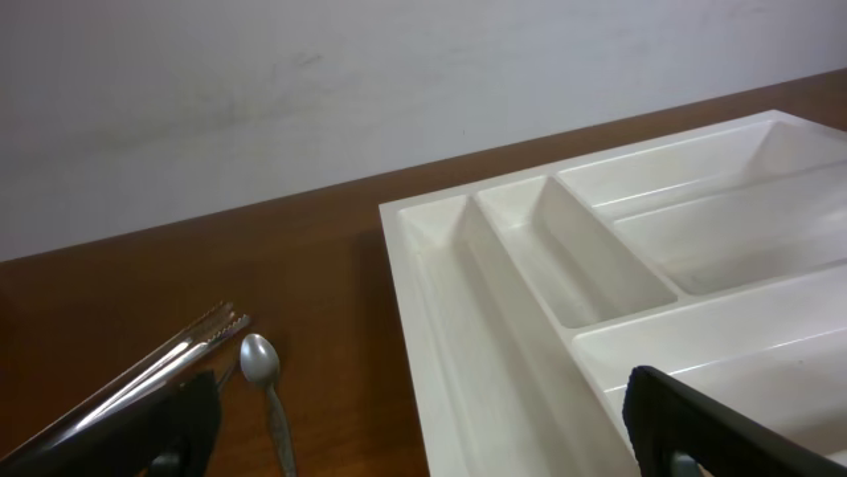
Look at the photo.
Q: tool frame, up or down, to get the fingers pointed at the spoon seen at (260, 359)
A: Move down.
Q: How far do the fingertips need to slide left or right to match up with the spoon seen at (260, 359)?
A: Around 12.4 centimetres left.
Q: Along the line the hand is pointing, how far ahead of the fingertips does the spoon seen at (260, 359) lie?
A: 17.8 centimetres forward.
